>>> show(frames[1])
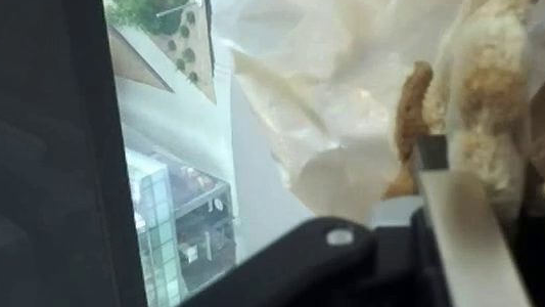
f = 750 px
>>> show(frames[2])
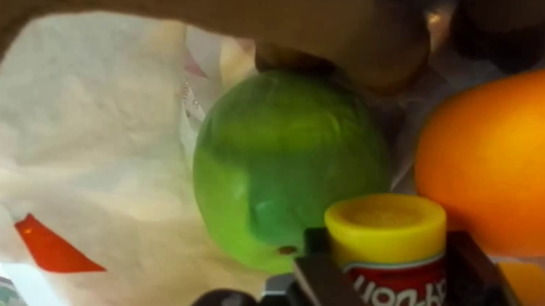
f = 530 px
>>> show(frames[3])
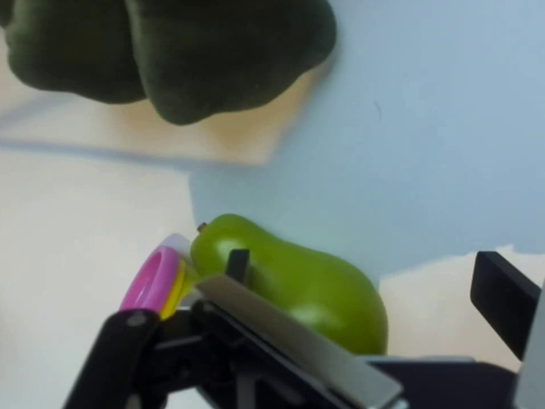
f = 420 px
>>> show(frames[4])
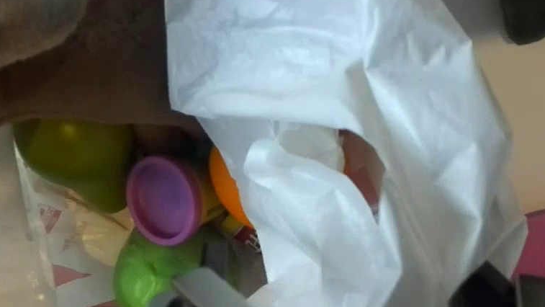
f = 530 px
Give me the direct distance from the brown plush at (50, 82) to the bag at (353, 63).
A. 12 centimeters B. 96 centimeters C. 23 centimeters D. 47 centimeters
A
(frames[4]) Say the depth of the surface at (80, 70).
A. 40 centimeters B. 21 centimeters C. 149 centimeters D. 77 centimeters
B
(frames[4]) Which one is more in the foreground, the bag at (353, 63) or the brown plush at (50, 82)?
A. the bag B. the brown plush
A
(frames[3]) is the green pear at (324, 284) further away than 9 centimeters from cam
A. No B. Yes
B
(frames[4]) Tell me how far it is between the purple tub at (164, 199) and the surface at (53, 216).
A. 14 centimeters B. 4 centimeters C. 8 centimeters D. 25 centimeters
C
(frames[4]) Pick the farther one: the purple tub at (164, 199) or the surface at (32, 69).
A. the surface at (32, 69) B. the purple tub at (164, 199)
B
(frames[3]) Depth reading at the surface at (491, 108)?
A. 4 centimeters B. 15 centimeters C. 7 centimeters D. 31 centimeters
B
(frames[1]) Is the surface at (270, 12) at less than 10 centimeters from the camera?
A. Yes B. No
B
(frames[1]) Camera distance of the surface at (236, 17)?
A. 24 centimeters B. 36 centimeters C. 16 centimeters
A
